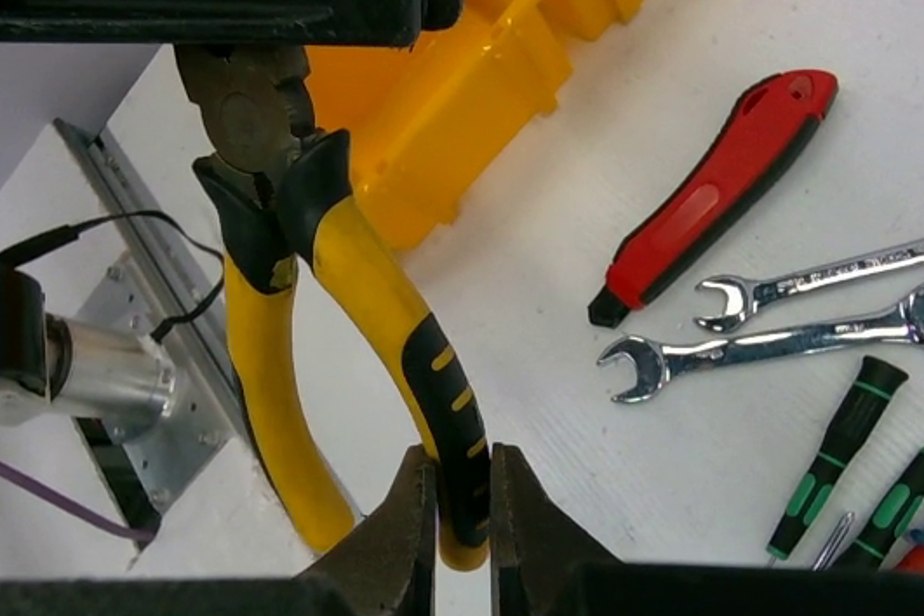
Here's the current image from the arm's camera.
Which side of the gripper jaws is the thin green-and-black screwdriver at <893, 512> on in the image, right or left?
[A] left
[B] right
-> B
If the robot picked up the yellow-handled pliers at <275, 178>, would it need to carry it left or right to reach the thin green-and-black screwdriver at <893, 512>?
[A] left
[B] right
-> B
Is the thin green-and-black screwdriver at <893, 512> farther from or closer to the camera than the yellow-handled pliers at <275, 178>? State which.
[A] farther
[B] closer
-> A
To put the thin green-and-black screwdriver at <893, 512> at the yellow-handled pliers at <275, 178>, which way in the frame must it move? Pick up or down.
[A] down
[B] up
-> B
